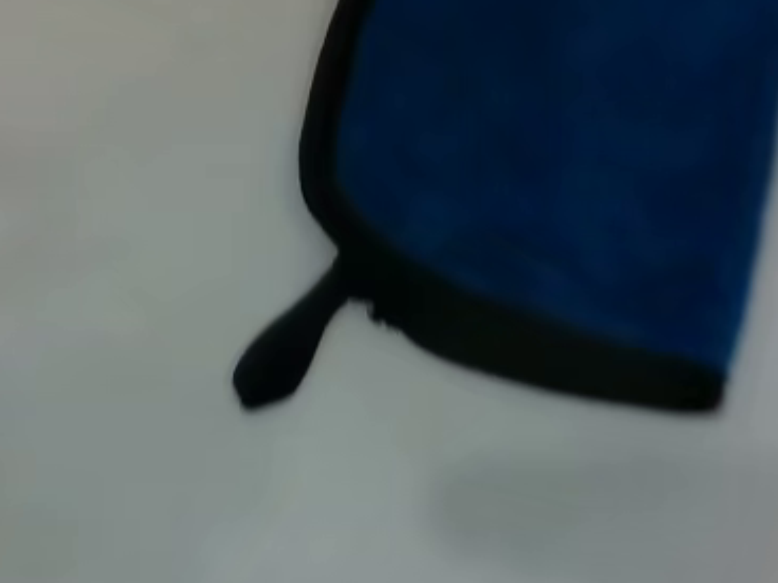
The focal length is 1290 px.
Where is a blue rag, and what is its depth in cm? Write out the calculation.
Pixel: (573, 151)
Edges: (299, 172), (770, 177)
Apparent size = √((770 − 299)² + (177 − 172)²) = 471 px
Actual size ≈ 11.5 cm
Depth = focal length × actual size ÷ apparent size = 1290 × 11.5 ÷ 471 = 31.5 cm
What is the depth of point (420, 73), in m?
0.321
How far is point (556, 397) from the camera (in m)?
0.319
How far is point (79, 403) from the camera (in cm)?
32.6
